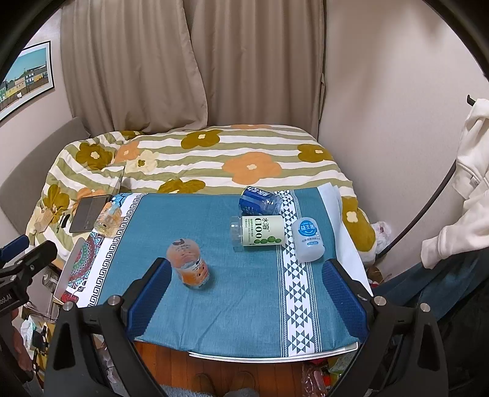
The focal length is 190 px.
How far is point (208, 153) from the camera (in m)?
1.031
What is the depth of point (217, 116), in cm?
138.1
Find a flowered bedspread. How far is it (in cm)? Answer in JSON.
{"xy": [213, 160], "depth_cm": 97.7}
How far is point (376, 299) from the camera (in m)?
0.063
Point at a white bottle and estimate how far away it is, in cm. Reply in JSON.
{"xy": [308, 242], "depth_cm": 33.5}
